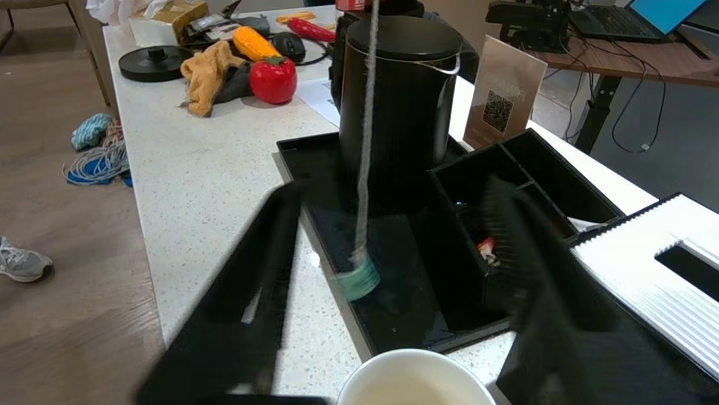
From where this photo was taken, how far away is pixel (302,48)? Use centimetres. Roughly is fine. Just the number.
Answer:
88
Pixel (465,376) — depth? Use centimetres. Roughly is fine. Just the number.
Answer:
24
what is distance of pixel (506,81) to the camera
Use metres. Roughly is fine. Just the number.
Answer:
0.52
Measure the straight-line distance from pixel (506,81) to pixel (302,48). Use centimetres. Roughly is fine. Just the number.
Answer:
50
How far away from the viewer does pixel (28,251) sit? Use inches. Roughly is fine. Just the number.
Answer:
61
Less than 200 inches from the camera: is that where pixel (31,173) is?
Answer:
yes
